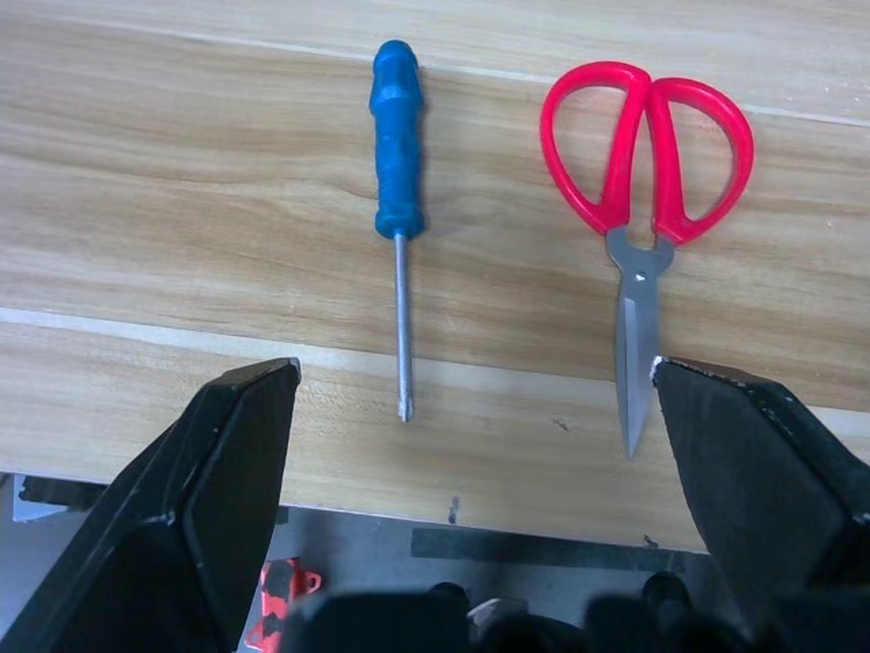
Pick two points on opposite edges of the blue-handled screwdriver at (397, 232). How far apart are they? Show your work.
True size ≈ 13.6 cm
Edges: (395, 41), (399, 416)
Size in the image = √((399 - 395)² + (416 - 41)²) = 375 px
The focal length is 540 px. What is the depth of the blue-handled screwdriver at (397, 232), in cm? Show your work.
Distance from the camera = focal length × true size / size in the image = 540 × 13.6 / 375 = 19.6 cm
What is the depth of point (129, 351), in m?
0.180
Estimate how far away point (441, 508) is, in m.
0.172
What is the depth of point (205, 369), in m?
0.181
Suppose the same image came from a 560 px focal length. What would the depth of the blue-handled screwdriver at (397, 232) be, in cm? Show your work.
Distance from the camera = focal length × true size / size in the image = 560 × 13.6 / 375 = 20.3 cm
